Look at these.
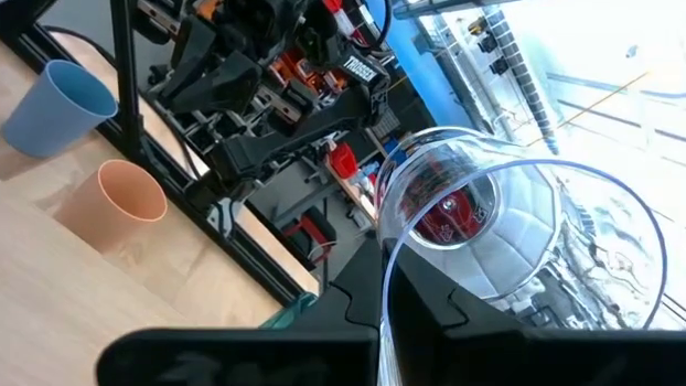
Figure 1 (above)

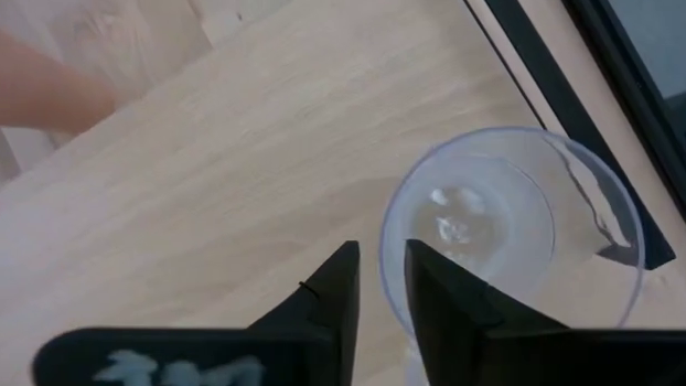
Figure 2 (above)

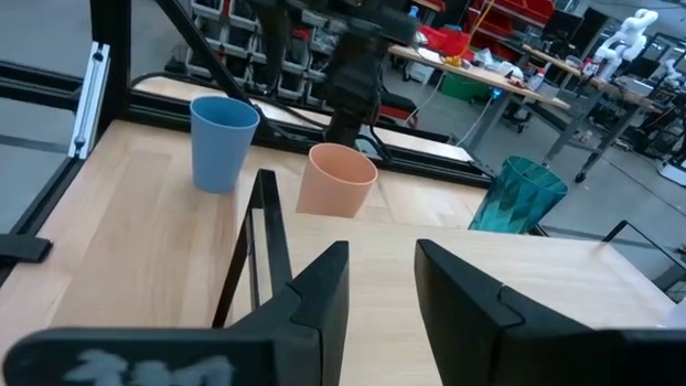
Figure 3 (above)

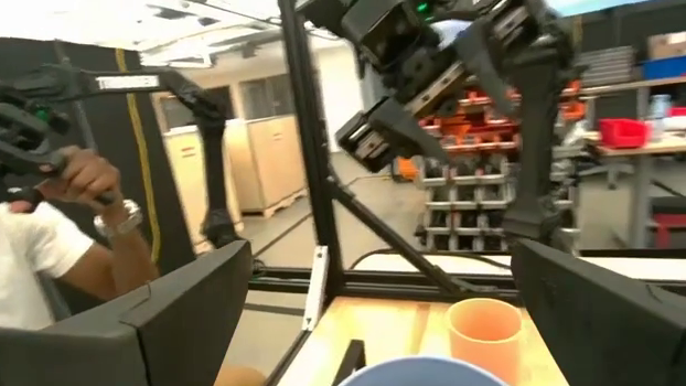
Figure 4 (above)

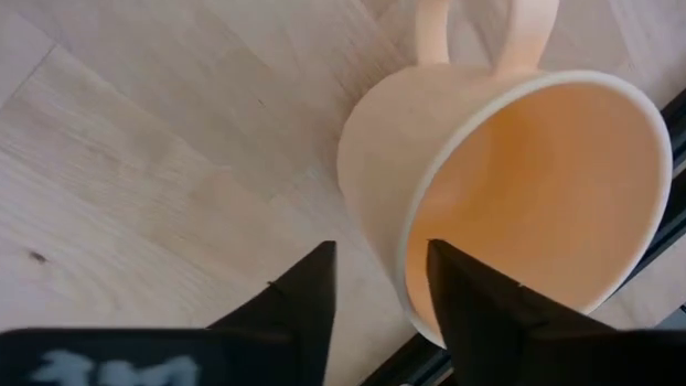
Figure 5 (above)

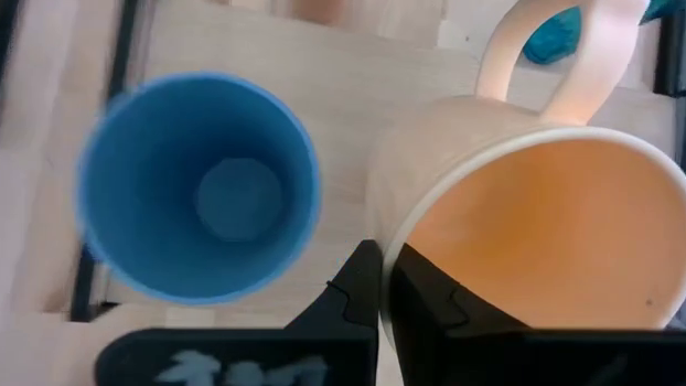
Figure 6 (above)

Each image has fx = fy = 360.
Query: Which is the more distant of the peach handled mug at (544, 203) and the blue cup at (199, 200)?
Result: the blue cup
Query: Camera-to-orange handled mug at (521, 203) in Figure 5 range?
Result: ~0.5 feet
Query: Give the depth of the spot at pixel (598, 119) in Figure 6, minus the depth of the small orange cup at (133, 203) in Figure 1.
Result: -0.4 feet
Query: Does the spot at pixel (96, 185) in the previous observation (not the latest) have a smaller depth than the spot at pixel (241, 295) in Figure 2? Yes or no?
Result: yes
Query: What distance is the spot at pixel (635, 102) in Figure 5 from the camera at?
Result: ~0.3 feet
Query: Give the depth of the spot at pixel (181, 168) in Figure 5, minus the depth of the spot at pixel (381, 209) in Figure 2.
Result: -0.1 feet
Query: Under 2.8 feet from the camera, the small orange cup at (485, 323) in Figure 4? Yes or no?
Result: yes
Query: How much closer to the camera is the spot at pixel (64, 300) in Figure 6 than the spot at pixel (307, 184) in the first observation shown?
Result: 12.1 feet
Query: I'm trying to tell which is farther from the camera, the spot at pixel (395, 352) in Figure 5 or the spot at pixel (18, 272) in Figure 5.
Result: the spot at pixel (395, 352) in Figure 5
